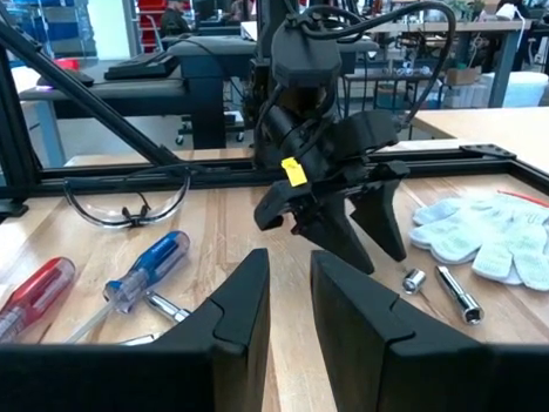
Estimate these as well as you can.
how far left right up down to get on the screwdriver at <38, 292>
Answer in centimeters.
left: 19.3 cm, then down: 12.6 cm
